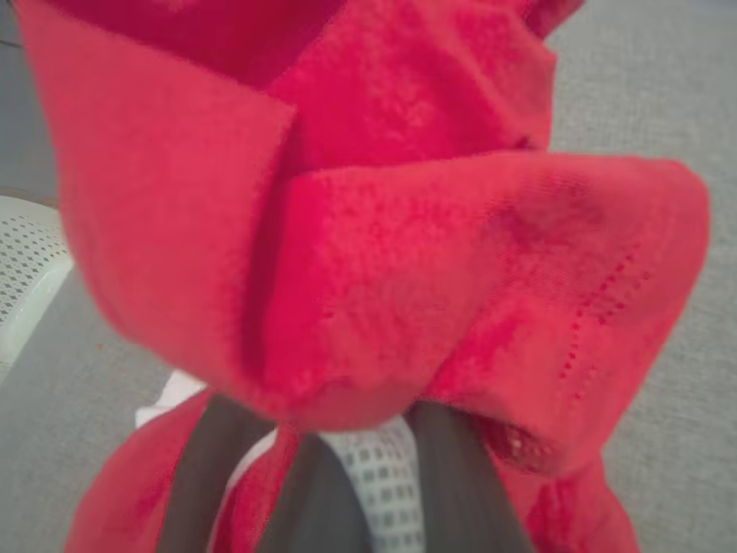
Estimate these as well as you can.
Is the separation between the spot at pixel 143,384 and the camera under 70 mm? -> Nope.
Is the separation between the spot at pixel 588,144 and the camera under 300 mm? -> Yep.
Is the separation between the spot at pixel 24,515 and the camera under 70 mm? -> Nope.
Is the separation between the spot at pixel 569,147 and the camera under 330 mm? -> Yep.
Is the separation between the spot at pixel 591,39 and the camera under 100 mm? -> Nope.
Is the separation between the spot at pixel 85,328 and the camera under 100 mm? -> Nope.
